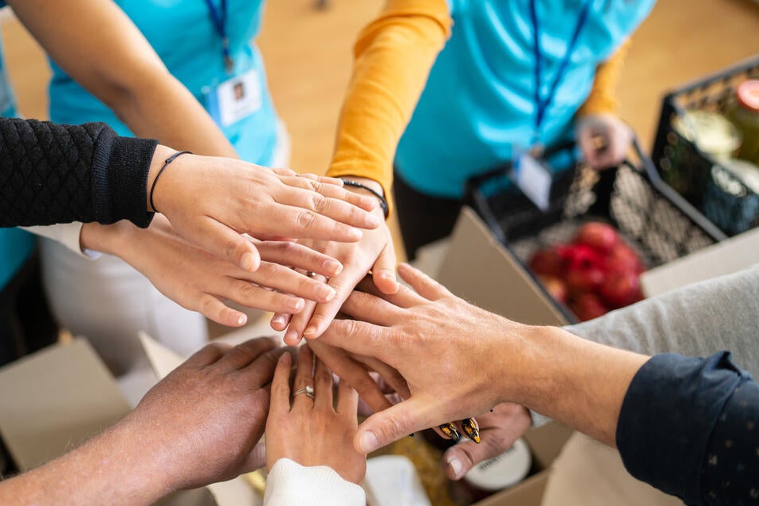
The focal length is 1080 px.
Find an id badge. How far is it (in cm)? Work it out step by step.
Pixel: (532, 178)
Endpoints: (518, 151), (547, 208)
Size in the image = sqrt((547 - 518)^2 + (208 - 151)^2) = 64 px
Actual size ≈ 8.8 cm
Depth = focal length * actual size / size in the image = 1080 * 8.8 / 64 = 148.5 cm
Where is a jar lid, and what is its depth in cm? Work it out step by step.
Pixel: (502, 469)
Endpoints: (469, 484), (529, 454)
Size in the image = sqrt((529 - 469)^2 + (484 - 454)^2) = 67 px
Actual size ≈ 7.6 cm
Depth = focal length * actual size / size in the image = 1080 * 7.6 / 67 = 122.5 cm
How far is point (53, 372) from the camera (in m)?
1.218
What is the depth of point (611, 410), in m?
0.952
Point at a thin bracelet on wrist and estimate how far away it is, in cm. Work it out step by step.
Pixel: (162, 171)
Endpoints: (151, 207), (180, 151)
Size in the image = sqrt((180 - 151)^2 + (207 - 151)^2) = 63 px
Actual size ≈ 6.1 cm
Depth = focal length * actual size / size in the image = 1080 * 6.1 / 63 = 104.6 cm
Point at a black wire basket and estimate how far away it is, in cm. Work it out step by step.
Pixel: (588, 203)
Endpoints: (467, 201), (724, 235)
Size in the image = sqrt((724 - 467)^2 + (235 - 201)^2) = 259 px
Actual size ≈ 36.7 cm
Depth = focal length * actual size / size in the image = 1080 * 36.7 / 259 = 153.0 cm
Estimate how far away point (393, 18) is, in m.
1.283
